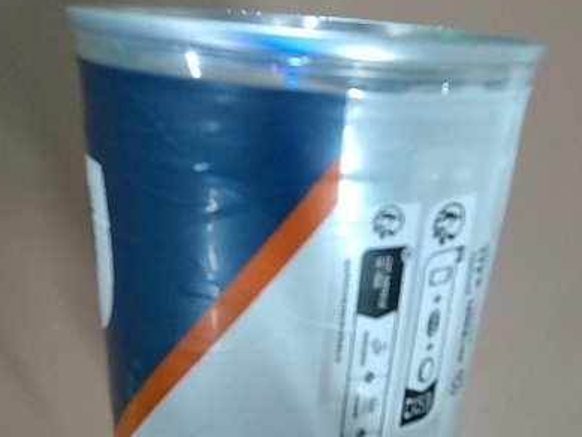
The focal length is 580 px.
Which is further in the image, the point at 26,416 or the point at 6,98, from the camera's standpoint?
the point at 26,416

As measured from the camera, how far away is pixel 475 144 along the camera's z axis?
0.330 ft

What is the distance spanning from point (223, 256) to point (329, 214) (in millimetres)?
17

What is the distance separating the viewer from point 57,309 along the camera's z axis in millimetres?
297

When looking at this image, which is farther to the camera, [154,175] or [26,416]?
[26,416]

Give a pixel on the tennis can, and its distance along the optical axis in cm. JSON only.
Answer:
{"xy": [292, 321], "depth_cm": 8.9}

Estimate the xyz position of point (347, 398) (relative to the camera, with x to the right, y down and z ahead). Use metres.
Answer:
(0.009, 0.030, 0.095)

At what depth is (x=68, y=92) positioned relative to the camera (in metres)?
0.280

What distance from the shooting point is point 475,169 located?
10.2cm

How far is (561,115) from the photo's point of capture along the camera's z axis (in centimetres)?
30.1

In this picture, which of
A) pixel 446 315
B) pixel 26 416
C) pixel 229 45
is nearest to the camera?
pixel 229 45

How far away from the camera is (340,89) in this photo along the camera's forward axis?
83mm

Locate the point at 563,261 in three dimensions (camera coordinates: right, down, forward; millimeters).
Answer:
(154, 24, 318)

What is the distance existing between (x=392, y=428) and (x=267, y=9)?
227 millimetres

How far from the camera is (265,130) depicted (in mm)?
83

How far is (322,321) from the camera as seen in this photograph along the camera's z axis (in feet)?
0.296

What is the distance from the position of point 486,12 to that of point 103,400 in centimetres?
28.1

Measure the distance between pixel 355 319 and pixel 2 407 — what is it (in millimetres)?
277
